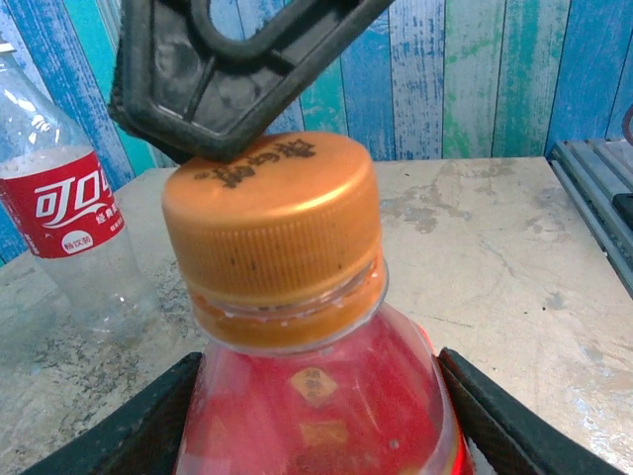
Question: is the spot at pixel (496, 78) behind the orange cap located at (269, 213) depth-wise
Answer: Yes

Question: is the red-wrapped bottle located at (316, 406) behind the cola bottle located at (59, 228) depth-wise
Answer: No

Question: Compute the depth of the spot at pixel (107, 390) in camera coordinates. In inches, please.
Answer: It's 12.1 in away.

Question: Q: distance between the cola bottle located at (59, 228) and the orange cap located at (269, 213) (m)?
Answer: Just about 0.283 m.

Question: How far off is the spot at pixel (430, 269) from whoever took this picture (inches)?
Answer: The camera is 15.1 in from the spot at pixel (430, 269).

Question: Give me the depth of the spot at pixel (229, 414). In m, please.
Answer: It's about 0.070 m away.

